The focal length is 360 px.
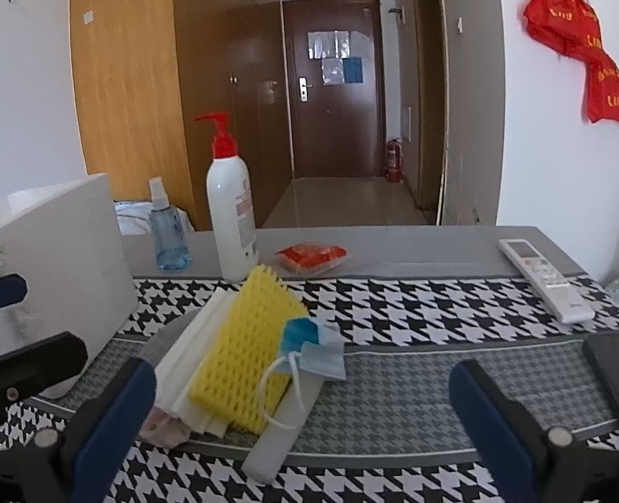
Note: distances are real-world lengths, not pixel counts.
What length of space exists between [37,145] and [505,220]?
1.982m

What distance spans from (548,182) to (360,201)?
6.666 ft

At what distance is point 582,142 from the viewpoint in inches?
42.54

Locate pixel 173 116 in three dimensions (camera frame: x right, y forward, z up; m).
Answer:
(-0.575, 1.356, 0.576)

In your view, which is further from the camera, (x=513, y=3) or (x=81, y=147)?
(x=81, y=147)

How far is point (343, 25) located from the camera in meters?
3.220

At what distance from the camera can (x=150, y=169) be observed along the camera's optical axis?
1.471m

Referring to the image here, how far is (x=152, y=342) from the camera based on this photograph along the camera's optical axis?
0.920 ft

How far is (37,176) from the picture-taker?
1163 mm

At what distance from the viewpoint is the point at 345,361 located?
292mm

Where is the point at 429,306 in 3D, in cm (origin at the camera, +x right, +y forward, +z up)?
(12.7, 35.7, -5.7)

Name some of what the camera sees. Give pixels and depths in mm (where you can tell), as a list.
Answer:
- blue face mask (316,348)
- white foam box (52,258): 247 mm
- white foam strip (281,431): 218 mm
- white remote (546,280): 341 mm
- yellow foam net (245,348)

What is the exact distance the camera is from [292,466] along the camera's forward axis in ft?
0.660

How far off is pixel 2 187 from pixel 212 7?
1366 millimetres

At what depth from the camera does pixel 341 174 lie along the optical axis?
3.948m

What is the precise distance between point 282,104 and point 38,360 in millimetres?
3694
